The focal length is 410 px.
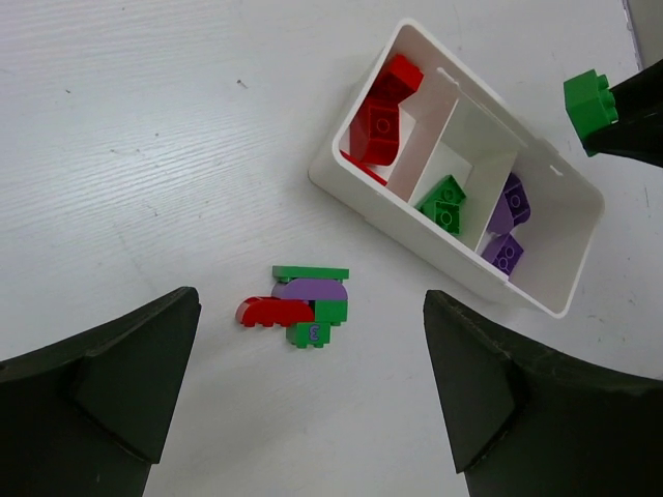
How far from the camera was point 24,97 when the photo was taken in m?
0.305

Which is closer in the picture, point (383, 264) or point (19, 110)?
point (19, 110)

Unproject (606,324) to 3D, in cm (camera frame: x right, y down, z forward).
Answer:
(39.0, 9.9, 55.4)

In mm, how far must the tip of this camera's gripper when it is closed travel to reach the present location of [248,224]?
232

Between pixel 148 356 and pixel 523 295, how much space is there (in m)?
0.356

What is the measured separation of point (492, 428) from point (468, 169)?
1.370 ft

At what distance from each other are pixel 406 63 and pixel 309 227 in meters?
0.170

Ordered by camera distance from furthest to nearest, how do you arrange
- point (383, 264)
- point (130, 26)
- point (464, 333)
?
1. point (383, 264)
2. point (130, 26)
3. point (464, 333)

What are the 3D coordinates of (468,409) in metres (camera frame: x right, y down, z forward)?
(0.037, 0.040, 0.102)

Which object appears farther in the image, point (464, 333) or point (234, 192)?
point (234, 192)

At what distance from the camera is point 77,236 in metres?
0.317

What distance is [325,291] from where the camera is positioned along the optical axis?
0.363m

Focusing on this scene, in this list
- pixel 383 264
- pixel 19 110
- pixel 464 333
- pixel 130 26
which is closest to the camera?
pixel 464 333

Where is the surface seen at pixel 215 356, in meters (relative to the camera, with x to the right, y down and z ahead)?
(-0.094, 0.091, 0.355)

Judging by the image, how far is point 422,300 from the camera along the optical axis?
438 mm

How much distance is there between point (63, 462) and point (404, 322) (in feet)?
1.244

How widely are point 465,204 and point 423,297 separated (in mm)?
110

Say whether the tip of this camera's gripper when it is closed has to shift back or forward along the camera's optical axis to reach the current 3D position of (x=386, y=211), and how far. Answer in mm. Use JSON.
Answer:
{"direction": "forward", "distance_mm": 200}

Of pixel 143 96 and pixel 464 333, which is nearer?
pixel 464 333

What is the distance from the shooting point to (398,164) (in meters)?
0.420

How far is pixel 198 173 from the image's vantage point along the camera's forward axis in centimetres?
35.3

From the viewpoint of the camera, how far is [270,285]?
0.375 meters

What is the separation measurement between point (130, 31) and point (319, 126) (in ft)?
0.588

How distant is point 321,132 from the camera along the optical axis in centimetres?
39.8

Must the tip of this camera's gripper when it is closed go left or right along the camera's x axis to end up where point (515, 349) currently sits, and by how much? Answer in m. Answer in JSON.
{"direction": "right", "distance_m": 0.047}

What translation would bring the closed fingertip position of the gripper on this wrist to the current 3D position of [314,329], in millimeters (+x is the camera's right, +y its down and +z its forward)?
(-3, 51, 208)

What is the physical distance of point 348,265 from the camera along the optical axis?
1.333 ft
